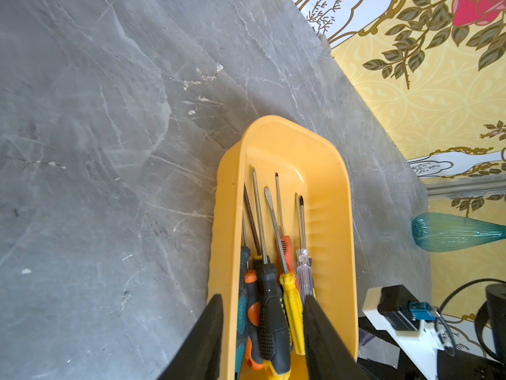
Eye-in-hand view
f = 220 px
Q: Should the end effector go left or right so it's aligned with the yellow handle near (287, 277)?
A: right
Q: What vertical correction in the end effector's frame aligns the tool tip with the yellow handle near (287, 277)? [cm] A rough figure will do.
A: 10cm down
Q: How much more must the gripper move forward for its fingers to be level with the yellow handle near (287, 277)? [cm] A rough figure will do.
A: 10cm
